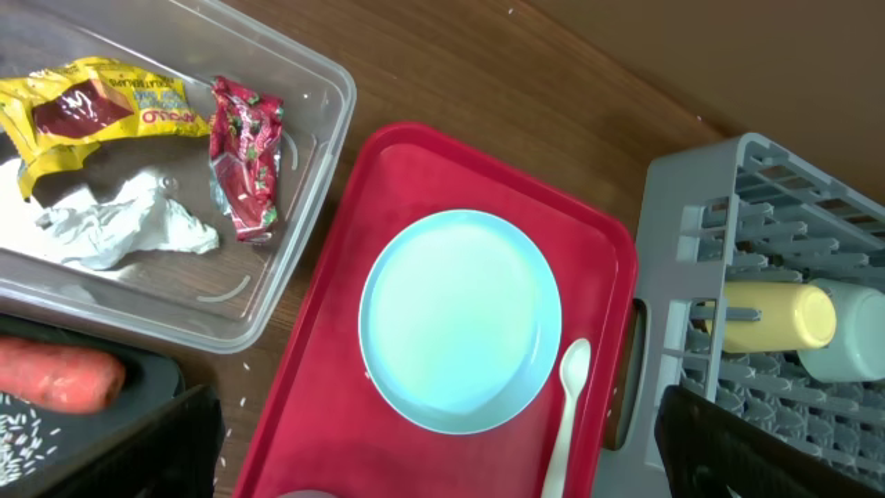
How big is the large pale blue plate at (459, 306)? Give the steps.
Physical size ≈ 18.6 cm
Edge pixels: (460, 210), (460, 433)
Apparent size = 433 − 210 = 223 px
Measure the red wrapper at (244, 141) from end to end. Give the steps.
Physical size ≈ 10.9 cm
Edge pixels: (241, 239), (247, 89)
Apparent size = √((247 − 241)² + (239 − 89)²) = 150 px
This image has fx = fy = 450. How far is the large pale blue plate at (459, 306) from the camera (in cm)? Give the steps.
Distance = focal length × physical size ÷ apparent size = 450 × 18.6 ÷ 223 = 37.5 cm
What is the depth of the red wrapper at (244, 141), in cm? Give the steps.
Distance = focal length × physical size ÷ apparent size = 450 × 10.9 ÷ 150 = 32.7 cm
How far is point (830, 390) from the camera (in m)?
0.514
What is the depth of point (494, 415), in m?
0.380
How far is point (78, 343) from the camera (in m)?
0.287
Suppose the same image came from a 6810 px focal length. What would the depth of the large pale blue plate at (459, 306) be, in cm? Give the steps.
Distance = focal length × physical size ÷ apparent size = 6810 × 18.6 ÷ 223 = 568.0 cm
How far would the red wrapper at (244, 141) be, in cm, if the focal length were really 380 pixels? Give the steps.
Distance = focal length × physical size ÷ apparent size = 380 × 10.9 ÷ 150 = 27.6 cm
